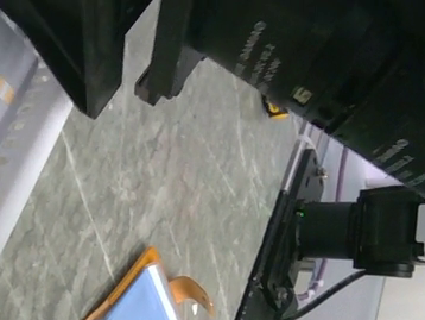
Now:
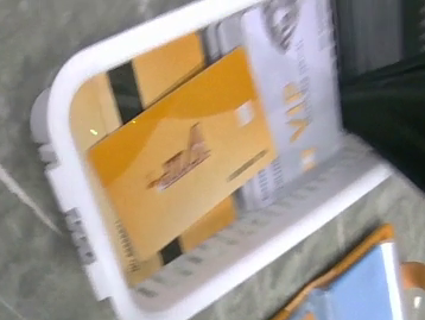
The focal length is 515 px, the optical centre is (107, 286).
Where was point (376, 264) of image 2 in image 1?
[147, 286]
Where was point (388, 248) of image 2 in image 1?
[154, 269]
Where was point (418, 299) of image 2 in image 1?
[195, 306]
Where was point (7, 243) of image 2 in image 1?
out of view
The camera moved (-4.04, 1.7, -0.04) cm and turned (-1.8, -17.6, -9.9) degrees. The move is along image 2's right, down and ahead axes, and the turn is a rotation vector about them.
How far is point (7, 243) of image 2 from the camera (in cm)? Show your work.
Same point in image 1: out of view, so can't triangulate
Depth ~ 20.2 cm
